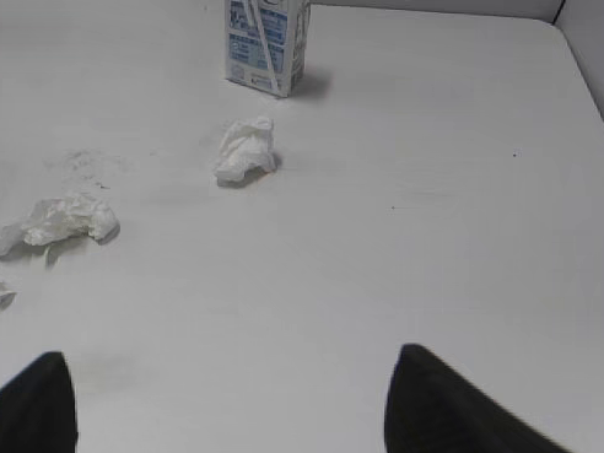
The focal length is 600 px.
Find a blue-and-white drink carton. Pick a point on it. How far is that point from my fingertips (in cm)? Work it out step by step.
Where the fingertips would meet: pixel (235, 398), depth ≈ 12.1 cm
Blue-and-white drink carton: pixel (267, 46), depth ≈ 47.7 cm
Ahead = object depth - fingertip depth = 47.7 - 12.1 = 35.6 cm
Right of the fingertips ≈ 2.2 cm
Down from the fingertips ≈ -20.4 cm
Distance = sqrt(ahead^2 + right^2 + down^2) = sqrt(35.6^2 + 2.2^2 + (-20.4)^2) = 41.1 cm
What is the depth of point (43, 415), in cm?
10.1
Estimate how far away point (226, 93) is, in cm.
50.8
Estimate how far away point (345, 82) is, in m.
0.522
